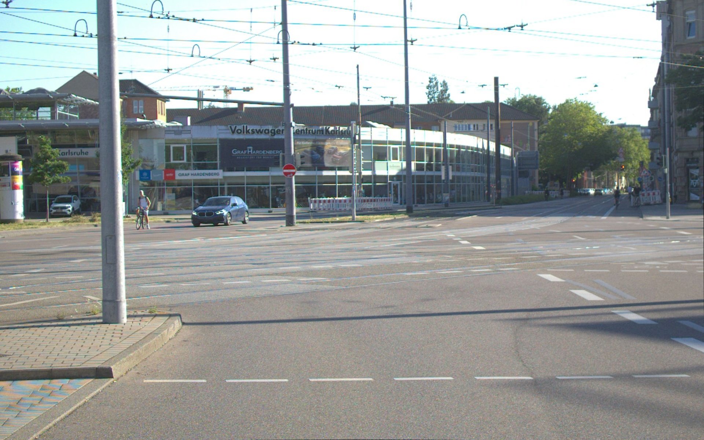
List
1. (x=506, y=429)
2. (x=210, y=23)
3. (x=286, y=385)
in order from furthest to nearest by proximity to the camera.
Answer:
(x=210, y=23), (x=286, y=385), (x=506, y=429)

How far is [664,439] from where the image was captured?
8.07 meters

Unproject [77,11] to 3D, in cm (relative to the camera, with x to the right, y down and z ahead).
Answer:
(-561, -418, 2591)

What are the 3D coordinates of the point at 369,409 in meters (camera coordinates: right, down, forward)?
(0.14, 1.41, 9.20)

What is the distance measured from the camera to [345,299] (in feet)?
59.4

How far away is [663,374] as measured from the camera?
11.3 metres

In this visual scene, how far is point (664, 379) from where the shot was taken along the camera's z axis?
10839 mm

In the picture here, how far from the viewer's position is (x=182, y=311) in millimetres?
16227

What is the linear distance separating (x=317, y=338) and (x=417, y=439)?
5634 millimetres

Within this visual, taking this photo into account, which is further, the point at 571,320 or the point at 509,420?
the point at 571,320

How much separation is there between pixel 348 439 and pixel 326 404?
138cm

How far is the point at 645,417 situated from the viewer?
9.00m

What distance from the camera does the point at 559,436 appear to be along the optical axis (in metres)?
8.20

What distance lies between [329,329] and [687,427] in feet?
21.6

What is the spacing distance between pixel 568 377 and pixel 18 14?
18.6 metres

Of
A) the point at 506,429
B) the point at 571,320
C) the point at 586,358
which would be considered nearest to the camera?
the point at 506,429

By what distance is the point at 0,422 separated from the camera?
27.5ft

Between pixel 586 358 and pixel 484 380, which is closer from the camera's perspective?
pixel 484 380

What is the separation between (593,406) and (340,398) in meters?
1.90

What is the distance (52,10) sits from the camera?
84.3ft

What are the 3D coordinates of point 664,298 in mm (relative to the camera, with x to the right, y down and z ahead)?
(4631, 1215, 18456)

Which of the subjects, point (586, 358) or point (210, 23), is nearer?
point (586, 358)

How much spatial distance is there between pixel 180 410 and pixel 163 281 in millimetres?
13035
